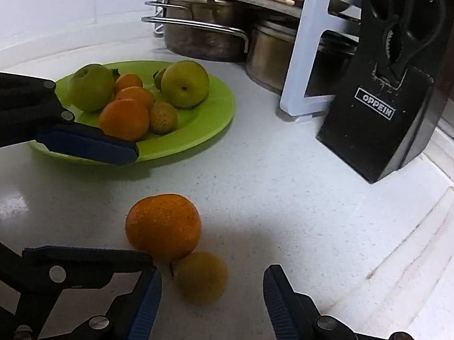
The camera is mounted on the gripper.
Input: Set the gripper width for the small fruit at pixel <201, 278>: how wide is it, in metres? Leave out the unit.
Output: 0.028
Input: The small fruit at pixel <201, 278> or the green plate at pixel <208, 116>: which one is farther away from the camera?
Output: green plate
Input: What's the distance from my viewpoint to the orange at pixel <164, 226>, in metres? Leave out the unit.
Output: 0.131
